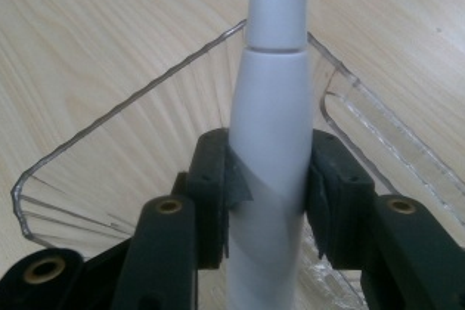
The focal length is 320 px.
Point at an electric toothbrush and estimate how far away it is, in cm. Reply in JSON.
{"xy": [270, 126], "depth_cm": 8.1}
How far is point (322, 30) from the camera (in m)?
0.237
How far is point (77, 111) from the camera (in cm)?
21.3
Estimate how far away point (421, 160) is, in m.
0.195
